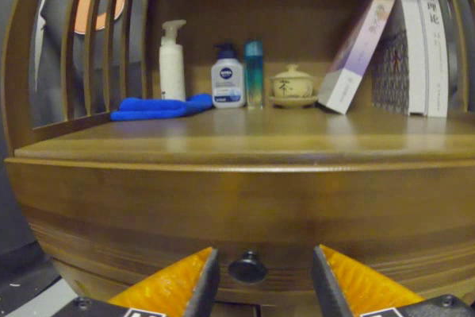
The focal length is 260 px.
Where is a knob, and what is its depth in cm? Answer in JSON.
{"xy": [248, 268], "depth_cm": 14.9}
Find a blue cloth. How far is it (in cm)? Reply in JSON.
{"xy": [160, 108], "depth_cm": 35.9}
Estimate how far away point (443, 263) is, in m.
0.163
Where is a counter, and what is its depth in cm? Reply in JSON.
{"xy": [278, 142], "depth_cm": 18.3}
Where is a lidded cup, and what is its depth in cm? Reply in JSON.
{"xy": [293, 84], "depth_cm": 40.5}
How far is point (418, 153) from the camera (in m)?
0.150
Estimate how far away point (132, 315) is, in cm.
6.6
